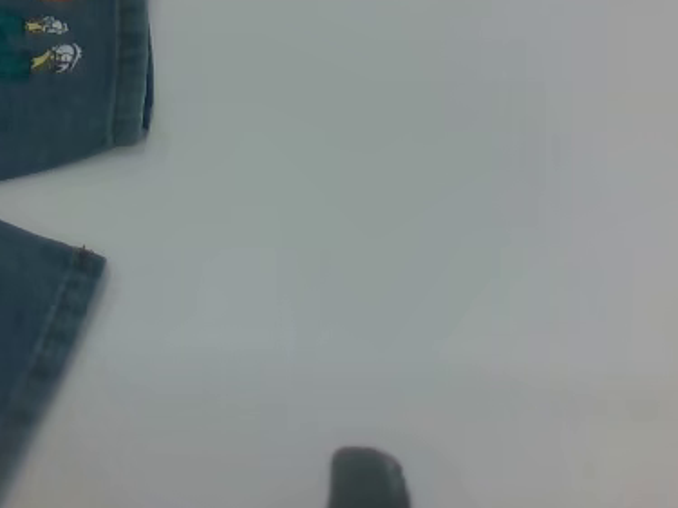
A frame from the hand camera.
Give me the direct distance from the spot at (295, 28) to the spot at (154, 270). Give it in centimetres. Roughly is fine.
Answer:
20
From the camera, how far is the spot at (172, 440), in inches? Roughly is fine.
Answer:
20
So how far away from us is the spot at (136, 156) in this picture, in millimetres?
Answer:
599
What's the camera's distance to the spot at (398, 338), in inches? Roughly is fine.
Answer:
22
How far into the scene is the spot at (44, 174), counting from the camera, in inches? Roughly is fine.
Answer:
23
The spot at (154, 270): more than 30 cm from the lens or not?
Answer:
yep
